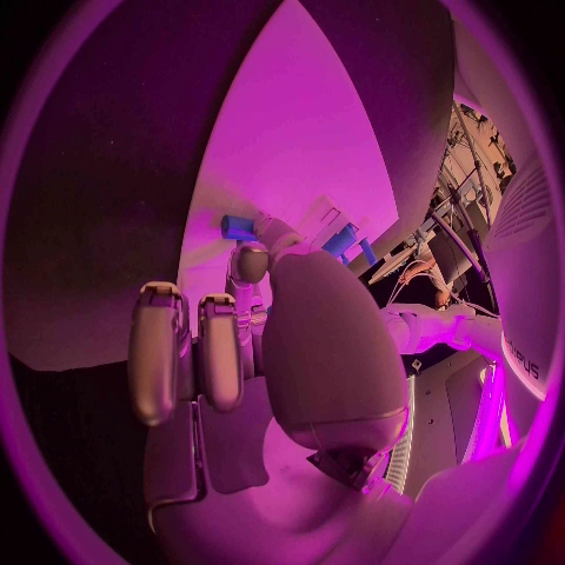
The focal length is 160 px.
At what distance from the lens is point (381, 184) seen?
0.16 m

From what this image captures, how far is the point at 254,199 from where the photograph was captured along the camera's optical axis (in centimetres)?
10.8

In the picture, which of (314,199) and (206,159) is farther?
(314,199)

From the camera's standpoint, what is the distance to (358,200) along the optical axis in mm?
167

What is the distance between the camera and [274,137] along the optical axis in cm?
7.6

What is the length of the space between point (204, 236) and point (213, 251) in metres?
0.02

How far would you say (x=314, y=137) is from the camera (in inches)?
3.35

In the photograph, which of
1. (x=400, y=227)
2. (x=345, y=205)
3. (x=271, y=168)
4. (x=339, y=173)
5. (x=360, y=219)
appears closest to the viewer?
(x=271, y=168)

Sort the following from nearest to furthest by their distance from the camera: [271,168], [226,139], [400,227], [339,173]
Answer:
[226,139], [271,168], [339,173], [400,227]

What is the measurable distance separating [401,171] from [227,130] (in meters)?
0.22

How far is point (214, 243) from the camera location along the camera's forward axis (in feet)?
0.40

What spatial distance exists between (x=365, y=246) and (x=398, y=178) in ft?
0.38

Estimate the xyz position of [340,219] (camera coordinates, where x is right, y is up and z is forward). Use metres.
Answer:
(0.065, 0.052, 0.153)

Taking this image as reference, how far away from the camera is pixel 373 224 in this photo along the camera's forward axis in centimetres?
24.8

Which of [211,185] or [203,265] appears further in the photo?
[203,265]

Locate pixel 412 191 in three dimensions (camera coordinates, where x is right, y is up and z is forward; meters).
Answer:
(0.260, 0.141, 0.221)

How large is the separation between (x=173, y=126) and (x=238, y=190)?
0.05m

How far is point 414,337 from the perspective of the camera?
323mm

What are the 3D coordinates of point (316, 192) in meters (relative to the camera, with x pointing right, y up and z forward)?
(0.033, 0.063, 0.129)

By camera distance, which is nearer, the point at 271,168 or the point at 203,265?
the point at 271,168

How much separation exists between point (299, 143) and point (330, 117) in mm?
25

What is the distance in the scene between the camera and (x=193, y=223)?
9.7 centimetres

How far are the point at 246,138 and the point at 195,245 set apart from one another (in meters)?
0.07
